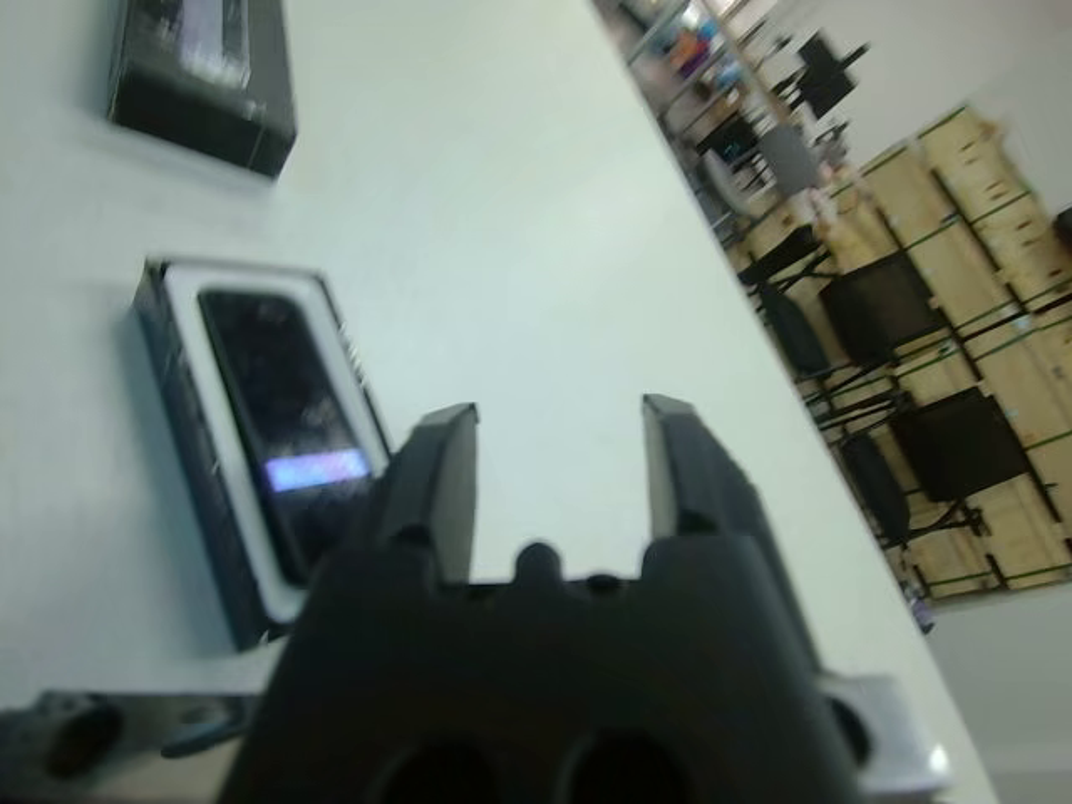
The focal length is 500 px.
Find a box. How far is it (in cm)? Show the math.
Position in the image: (198, 66)
Edge pixels: (111, 88), (290, 88)
Apparent span = 290 - 111 = 179 px
True span: about 5.8 cm
Distance from the camera = focal length * true span / apparent span = 500 * 5.8 / 179 = 16.2 cm
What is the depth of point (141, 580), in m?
0.118
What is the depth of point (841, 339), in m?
2.508
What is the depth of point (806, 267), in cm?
249.4
